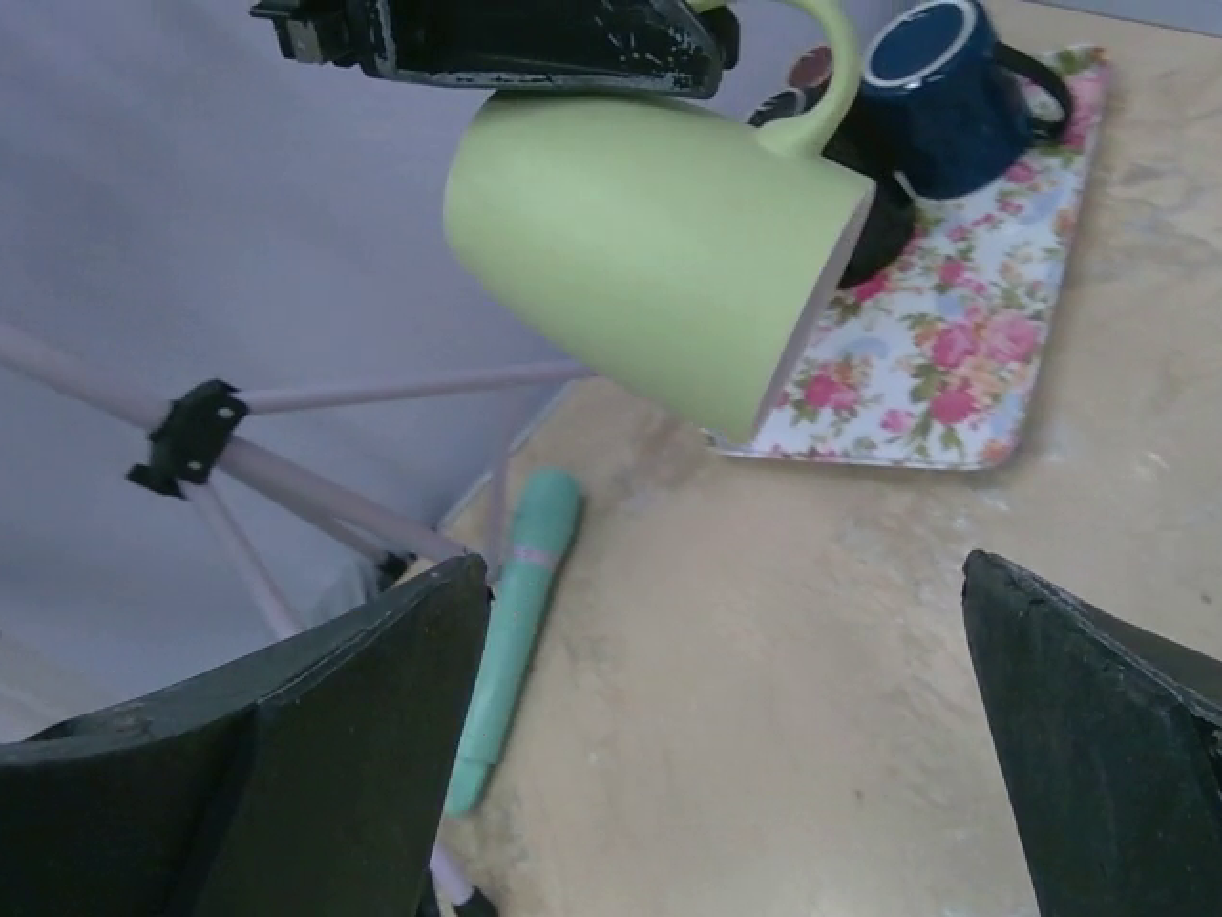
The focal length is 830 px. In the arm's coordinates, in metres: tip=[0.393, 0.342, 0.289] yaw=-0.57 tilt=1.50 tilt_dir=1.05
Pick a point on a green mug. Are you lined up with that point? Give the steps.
Green mug: pixel (653, 224)
Going straight down, the gripper lands at: (1104, 890)
Gap right in the image ≈ -0.008 m
Gap up in the image ≈ 0.104 m
Image right, in the arm's axes = (cos(yaw), sin(yaw)) = (cos(-0.57), sin(-0.57)) = (0.842, -0.540)
Image up, in the arm's axes = (-sin(yaw), cos(yaw)) = (0.540, 0.842)
Move = gap right × image right + gap up × image up = -0.008 × (0.842, -0.540) + 0.104 × (0.540, 0.842) = (0.049, 0.092) m
Target = tip + move = (0.393, 0.342) + (0.049, 0.092) = (0.442, 0.434) m
Length of the move = √(0.049² + 0.092²) = 0.104 m
Lined up (within 0.02 m)? 0.104 ≥ 0.02, so no
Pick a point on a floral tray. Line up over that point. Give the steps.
Floral tray: pixel (905, 396)
Going straight down, the gripper lands at: (1104, 890)
Gap right in the image ≈ -0.035 m
Gap up in the image ≈ 0.262 m
Image right, in the arm's axes = (cos(yaw), sin(yaw)) = (cos(-0.57), sin(-0.57)) = (0.842, -0.540)
Image up, in the arm's axes = (-sin(yaw), cos(yaw)) = (0.540, 0.842)
Move = gap right × image right + gap up × image up = -0.035 × (0.842, -0.540) + 0.262 × (0.540, 0.842) = (0.112, 0.240) m
Target = tip + move = (0.393, 0.342) + (0.112, 0.240) = (0.505, 0.582) m
Length of the move = √(0.112² + 0.240²) = 0.265 m
Lined up before the move (within 0.02 m)? 0.265 ≥ 0.02, so no
